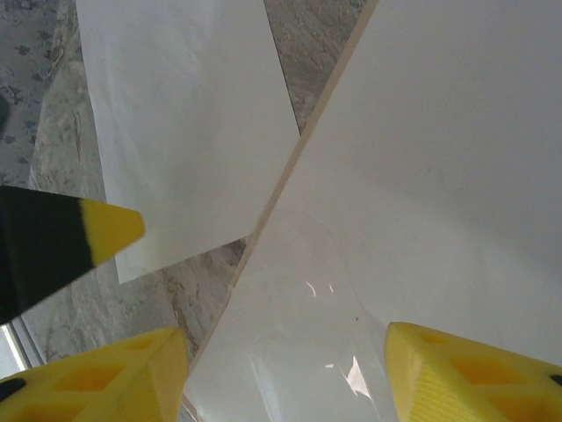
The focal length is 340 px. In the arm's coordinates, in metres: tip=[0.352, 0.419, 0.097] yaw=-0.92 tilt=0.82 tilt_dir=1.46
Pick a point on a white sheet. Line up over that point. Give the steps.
White sheet: pixel (196, 125)
Where the gripper would land: (387, 301)
Error right in the image ≈ -0.126 m
Error up in the image ≈ 0.106 m
Image right, in the arm's axes = (cos(yaw), sin(yaw)) = (cos(-0.92), sin(-0.92)) = (0.606, -0.796)
Image up, in the arm's axes = (-sin(yaw), cos(yaw)) = (0.796, 0.606)
Move = error right × image right + error up × image up = -0.126 × (0.606, -0.796) + 0.106 × (0.796, 0.606) = (0.008, 0.165) m
Target = tip + move = (0.352, 0.419) + (0.008, 0.165) = (0.360, 0.584) m
Distance to move = √(0.008² + 0.165²) = 0.165 m
Lined up before moving (within 0.02 m)? 0.165 ≥ 0.02, so no
